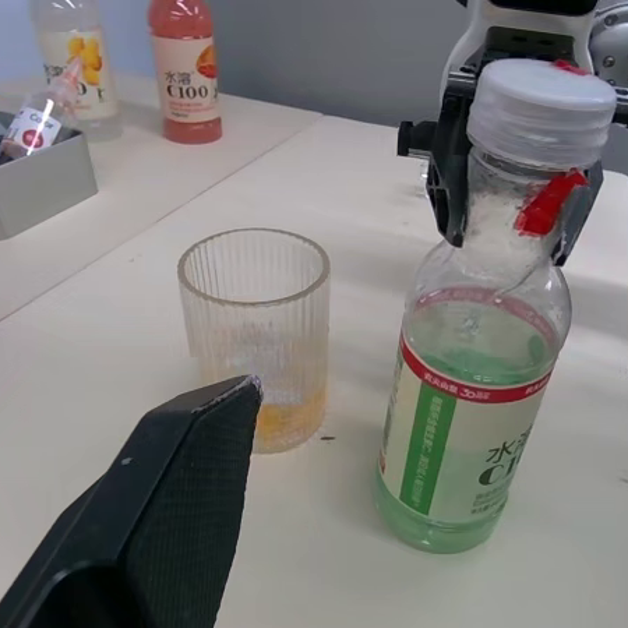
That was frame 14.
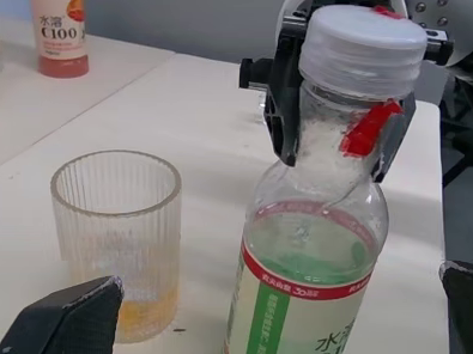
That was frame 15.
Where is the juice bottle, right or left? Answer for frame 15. left
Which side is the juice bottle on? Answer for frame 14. left
